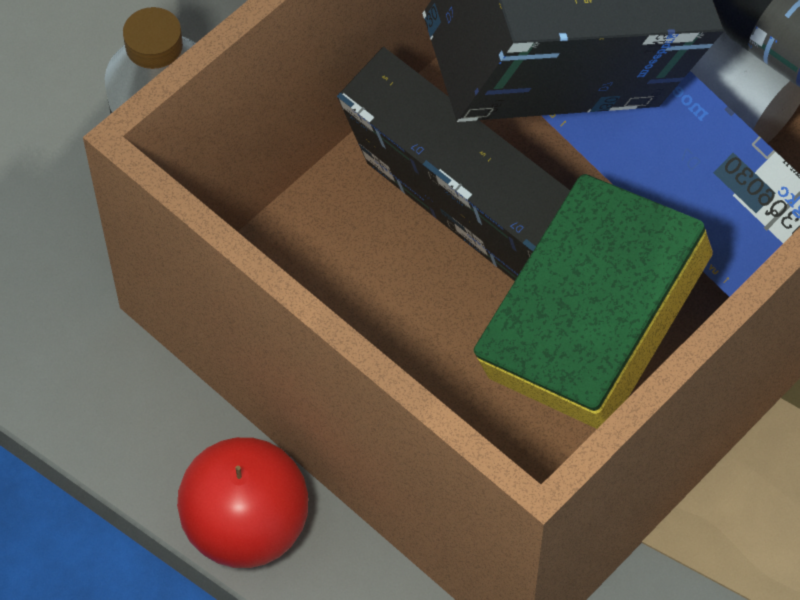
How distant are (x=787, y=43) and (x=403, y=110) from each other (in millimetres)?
207

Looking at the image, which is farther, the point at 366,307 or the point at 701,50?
the point at 366,307

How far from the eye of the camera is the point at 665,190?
1.23 metres

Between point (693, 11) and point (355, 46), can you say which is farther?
point (355, 46)

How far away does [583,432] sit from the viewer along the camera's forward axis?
4.089 feet

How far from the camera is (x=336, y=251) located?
1.30 meters

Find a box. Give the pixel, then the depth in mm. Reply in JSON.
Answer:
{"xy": [565, 53], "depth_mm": 1123}

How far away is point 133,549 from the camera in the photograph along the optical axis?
2060 mm

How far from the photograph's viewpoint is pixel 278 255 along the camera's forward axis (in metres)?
1.30

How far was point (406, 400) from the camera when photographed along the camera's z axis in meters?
1.07

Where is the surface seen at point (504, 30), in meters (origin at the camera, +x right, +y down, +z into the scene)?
(0.049, -0.127, 1.105)

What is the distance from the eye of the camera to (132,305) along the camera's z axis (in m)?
1.27

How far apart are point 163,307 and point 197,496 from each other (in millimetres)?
113

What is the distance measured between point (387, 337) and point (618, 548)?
0.597ft

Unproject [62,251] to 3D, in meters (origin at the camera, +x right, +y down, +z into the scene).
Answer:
(-0.188, -0.027, 1.306)

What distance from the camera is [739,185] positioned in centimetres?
122.0

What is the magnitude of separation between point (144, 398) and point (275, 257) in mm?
110
